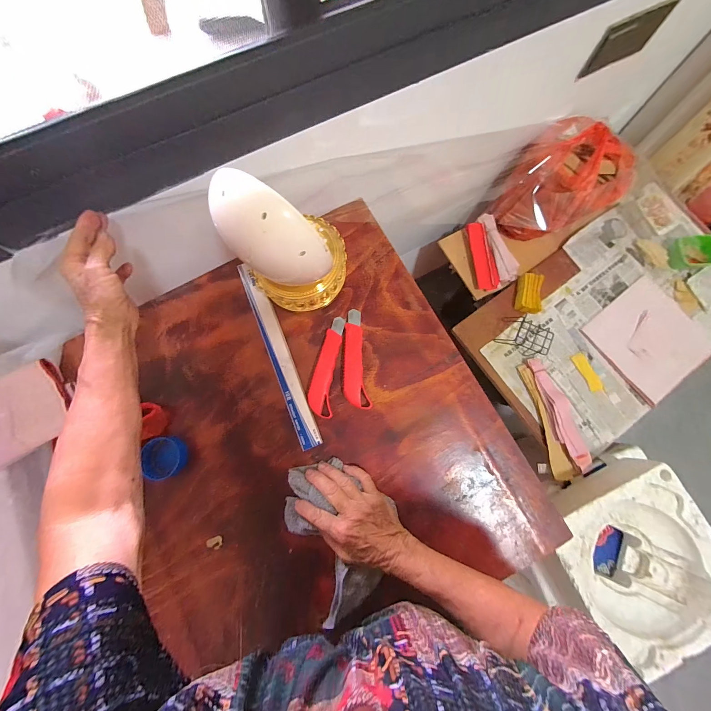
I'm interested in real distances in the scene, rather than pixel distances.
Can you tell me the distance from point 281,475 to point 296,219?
0.343m

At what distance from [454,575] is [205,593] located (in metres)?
0.336

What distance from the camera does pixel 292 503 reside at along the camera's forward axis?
41.6 centimetres

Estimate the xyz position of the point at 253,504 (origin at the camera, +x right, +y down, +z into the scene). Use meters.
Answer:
(-0.146, 0.213, 0.434)

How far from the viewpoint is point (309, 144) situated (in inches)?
18.68

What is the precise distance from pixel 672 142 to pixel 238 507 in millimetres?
1385

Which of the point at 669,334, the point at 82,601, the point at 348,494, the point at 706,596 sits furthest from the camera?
the point at 669,334

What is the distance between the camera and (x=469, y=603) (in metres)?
0.335

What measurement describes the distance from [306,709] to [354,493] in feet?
0.638

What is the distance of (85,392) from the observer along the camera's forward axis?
11.74 inches

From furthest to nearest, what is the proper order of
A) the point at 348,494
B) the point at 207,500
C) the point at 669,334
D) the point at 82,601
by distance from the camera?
the point at 669,334, the point at 207,500, the point at 348,494, the point at 82,601

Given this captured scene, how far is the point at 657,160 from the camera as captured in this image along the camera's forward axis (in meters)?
0.887

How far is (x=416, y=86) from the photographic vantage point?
47.8cm

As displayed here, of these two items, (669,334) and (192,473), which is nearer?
(192,473)

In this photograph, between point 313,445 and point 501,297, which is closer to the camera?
point 313,445

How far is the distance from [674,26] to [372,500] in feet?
4.320

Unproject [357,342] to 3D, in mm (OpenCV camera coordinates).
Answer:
(2, -19, 458)

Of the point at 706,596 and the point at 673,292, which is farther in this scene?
the point at 673,292

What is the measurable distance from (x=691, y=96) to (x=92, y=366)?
1.393 m

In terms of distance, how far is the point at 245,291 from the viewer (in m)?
0.479

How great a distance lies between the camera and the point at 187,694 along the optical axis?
0.206 metres

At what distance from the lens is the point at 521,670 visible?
22.8 centimetres

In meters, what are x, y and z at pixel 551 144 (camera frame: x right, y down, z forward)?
(0.451, -0.486, 0.698)
